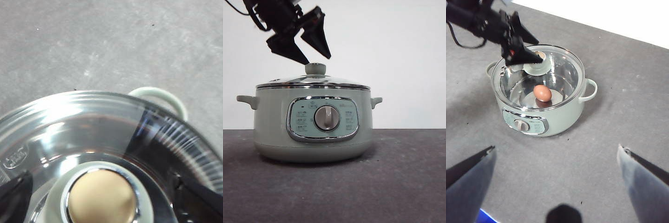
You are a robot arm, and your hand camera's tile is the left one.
**Work out how far the knob located at column 101, row 203 is from the camera's viewpoint.
A. 0.291 m B. 0.139 m**
B

**Given the wrist camera frame, should the end effector be moved up or down to point directly at the knob located at column 101, row 203?
A. down B. up**
A

**How far sideways must you move the gripper to be aligned with the knob located at column 101, row 203?**
Right 0.001 m

